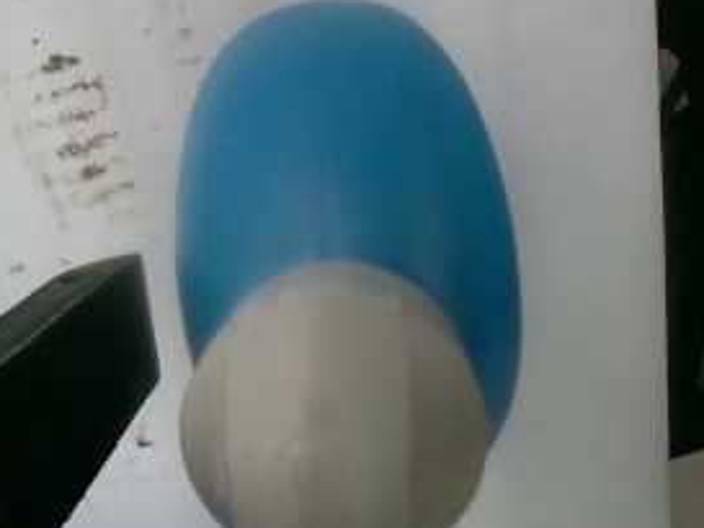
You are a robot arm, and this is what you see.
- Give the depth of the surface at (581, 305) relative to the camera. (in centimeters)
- 24.8 centimeters
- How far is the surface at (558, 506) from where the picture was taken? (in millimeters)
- 283 millimeters
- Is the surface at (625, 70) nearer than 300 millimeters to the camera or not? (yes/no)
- Yes
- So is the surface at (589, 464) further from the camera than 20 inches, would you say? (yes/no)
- No
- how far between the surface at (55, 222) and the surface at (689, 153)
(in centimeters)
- 38.4 centimeters
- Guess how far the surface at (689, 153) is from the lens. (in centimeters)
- 36.9 centimeters
